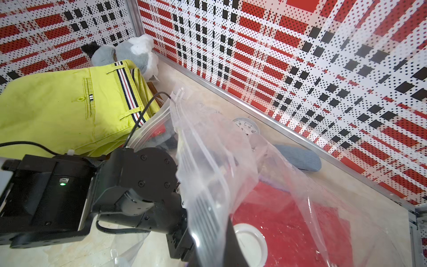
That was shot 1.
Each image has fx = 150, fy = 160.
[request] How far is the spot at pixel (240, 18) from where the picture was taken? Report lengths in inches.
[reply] 17.3 inches
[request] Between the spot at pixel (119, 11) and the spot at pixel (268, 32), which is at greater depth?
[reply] The spot at pixel (119, 11)
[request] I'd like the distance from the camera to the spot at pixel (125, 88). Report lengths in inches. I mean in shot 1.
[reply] 14.8 inches
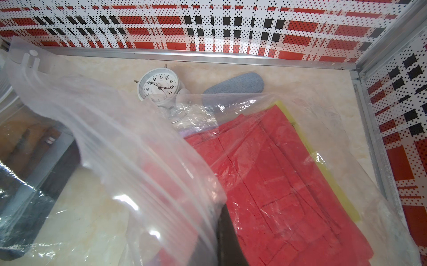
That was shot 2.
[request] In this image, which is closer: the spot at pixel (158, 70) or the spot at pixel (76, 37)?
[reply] The spot at pixel (158, 70)
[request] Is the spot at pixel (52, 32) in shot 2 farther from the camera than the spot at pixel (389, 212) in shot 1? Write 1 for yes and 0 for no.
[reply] 1
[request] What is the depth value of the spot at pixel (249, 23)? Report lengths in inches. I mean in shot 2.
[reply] 15.7 inches
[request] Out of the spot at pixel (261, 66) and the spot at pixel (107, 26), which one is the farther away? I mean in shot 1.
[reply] The spot at pixel (107, 26)
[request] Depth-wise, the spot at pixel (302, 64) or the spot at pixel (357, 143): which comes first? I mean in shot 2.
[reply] The spot at pixel (357, 143)
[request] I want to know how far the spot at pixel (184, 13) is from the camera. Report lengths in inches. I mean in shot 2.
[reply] 15.7 inches
